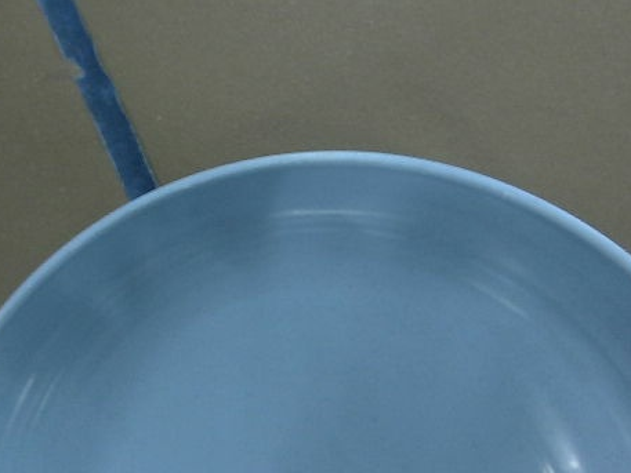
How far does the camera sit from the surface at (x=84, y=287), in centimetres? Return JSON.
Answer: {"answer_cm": 15.4}
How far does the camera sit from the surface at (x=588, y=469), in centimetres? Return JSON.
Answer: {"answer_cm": 15.9}
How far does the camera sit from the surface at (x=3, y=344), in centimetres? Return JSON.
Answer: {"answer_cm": 14.8}
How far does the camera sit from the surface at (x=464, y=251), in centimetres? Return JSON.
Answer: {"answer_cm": 16.1}
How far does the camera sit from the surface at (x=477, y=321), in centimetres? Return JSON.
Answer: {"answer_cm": 16.4}
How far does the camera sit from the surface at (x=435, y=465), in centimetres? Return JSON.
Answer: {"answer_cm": 16.2}
